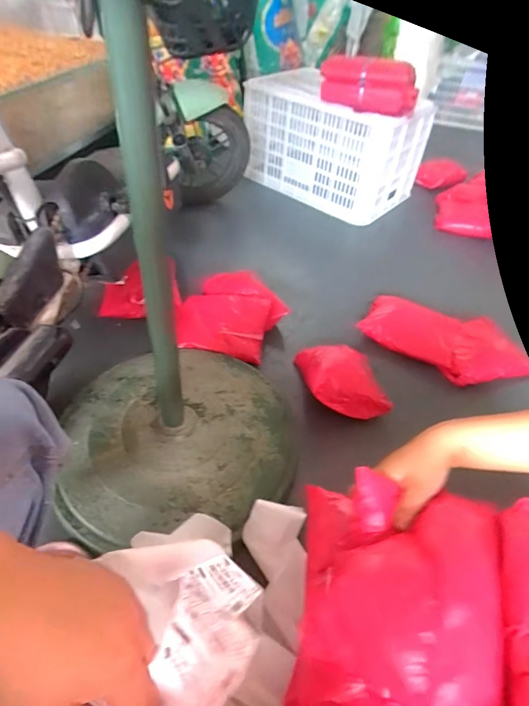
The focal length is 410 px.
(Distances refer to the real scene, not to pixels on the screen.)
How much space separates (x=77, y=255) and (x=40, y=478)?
535mm

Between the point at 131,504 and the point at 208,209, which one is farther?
the point at 208,209

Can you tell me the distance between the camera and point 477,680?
13.84 inches

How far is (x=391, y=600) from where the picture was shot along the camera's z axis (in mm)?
389

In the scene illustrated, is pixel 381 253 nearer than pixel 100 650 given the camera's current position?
No

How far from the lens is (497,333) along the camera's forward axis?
1.045 metres

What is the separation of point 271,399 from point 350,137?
0.992m

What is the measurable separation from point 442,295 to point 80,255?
1316 millimetres

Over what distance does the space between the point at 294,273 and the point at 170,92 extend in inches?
28.69

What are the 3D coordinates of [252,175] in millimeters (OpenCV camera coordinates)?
(-49, -737, 1723)

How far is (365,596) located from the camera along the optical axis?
396 mm

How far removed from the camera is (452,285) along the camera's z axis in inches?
62.30

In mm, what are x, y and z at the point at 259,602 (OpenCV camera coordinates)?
(-7, 349, 581)

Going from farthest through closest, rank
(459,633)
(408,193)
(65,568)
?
(408,193), (459,633), (65,568)

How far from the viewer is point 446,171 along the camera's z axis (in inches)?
66.74

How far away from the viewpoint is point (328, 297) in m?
1.667

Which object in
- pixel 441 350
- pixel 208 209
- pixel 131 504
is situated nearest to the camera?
pixel 131 504

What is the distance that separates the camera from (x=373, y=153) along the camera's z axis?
1.357 metres

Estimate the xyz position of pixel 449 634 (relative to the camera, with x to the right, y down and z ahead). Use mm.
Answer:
(164, 250, 367)

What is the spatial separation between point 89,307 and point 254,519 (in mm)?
661

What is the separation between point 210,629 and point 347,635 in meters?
0.160

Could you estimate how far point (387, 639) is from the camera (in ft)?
1.233

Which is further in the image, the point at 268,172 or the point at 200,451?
the point at 268,172
